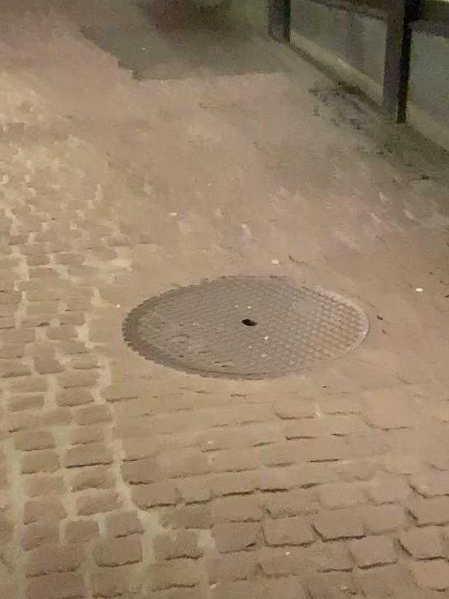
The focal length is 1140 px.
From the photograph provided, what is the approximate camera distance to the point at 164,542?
2.25 metres

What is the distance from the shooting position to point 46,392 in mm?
2887

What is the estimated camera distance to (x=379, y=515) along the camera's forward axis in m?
2.34

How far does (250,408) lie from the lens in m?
2.80

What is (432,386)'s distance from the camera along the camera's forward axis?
2.90m

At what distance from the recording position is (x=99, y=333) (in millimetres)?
3227

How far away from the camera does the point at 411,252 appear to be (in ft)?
12.5

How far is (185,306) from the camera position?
341cm
